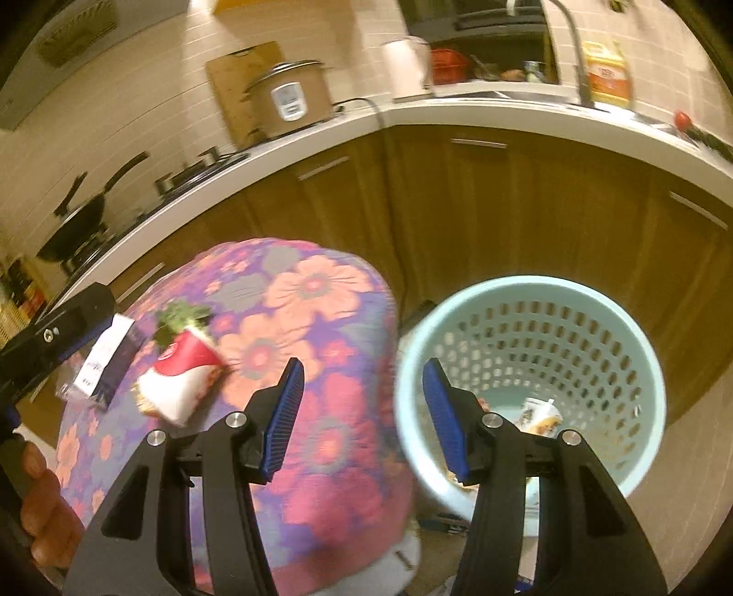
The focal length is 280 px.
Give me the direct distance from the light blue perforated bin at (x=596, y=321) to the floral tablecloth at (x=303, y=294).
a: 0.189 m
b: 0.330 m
b
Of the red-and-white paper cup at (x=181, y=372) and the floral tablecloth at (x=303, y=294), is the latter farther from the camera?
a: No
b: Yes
b
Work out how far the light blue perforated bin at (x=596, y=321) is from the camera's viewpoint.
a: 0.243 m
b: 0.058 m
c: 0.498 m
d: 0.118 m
a
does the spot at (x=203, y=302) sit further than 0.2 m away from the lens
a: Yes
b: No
a
